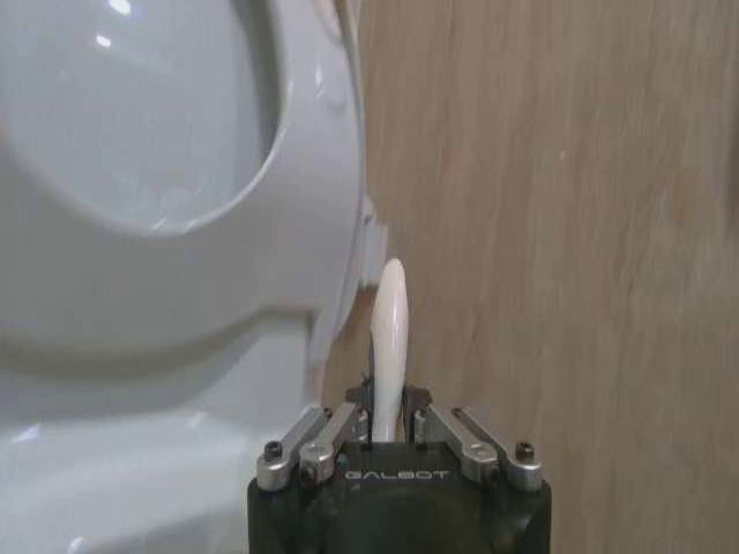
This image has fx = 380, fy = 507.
[request] Do you think the point at [74, 289] or the point at [372, 126] is closer to the camera? Tell me briefly.
[reply] The point at [74, 289] is closest.
[request] how far away is the point at [133, 410] from the camera in this shot
Tell me briefly.
[reply] The camera is 26.4 cm from the point at [133, 410].
[request] Find the depth of the point at [51, 170]. Tell me briefly.
[reply] Approximately 20.5 cm.
